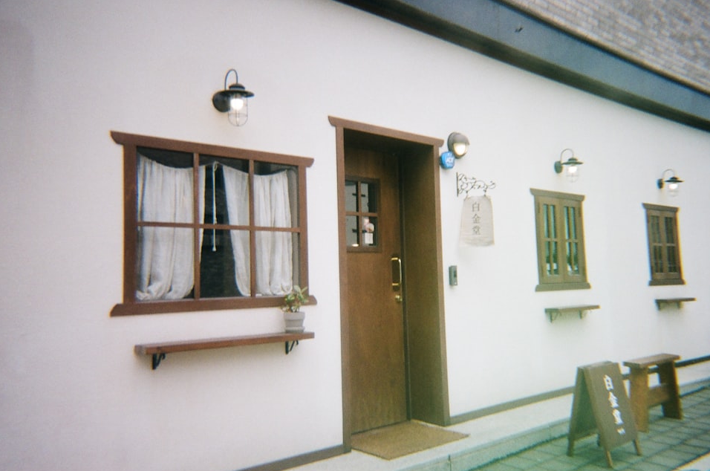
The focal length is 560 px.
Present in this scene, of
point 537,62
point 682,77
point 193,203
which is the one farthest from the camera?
point 682,77

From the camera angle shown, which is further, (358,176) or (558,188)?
(558,188)

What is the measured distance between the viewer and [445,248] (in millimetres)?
6114

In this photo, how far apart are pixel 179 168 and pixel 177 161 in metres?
0.05

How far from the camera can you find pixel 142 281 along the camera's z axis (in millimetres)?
4102

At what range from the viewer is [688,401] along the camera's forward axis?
7.50 m

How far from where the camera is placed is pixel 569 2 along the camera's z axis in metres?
7.85

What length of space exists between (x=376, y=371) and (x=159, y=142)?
3219 mm

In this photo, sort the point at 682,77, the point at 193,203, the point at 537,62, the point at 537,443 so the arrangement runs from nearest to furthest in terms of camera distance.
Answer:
the point at 193,203 → the point at 537,443 → the point at 537,62 → the point at 682,77

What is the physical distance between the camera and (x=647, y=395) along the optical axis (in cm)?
611

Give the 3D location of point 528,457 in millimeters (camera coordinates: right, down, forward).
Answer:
(1651, 2120, 5355)

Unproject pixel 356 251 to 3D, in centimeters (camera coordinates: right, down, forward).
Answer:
(1, 17, 585)

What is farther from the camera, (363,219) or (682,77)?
(682,77)

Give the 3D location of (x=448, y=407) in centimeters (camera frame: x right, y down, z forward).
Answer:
(97, 180, 587)

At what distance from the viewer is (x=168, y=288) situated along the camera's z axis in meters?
4.23

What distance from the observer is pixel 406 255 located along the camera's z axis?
20.7 ft

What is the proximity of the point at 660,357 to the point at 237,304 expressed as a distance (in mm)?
5045

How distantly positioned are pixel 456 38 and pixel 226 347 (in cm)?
437

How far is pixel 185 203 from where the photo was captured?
14.3 feet

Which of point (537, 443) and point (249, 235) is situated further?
point (537, 443)

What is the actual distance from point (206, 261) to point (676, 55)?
31.1 ft

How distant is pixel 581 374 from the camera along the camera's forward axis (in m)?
5.25

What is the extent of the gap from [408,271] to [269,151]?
230cm
